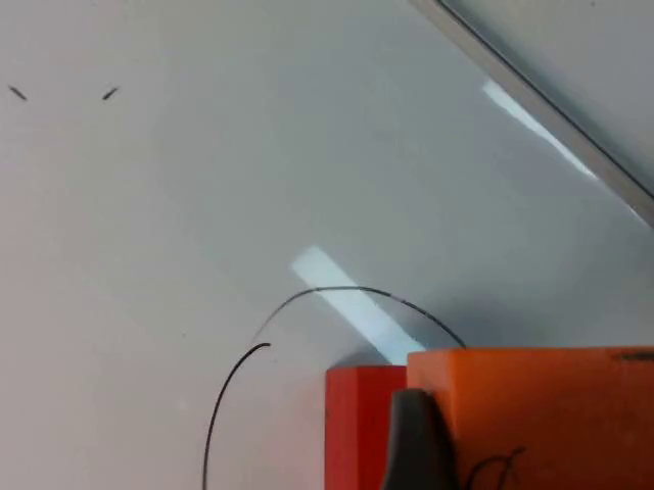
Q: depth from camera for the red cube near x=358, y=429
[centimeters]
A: 20.4 cm.
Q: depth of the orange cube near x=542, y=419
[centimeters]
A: 10.3 cm.
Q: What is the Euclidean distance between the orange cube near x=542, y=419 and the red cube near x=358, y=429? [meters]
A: 0.109 m.
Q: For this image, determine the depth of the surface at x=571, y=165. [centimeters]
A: 31.2 cm.
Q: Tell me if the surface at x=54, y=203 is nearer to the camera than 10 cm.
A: Nope.
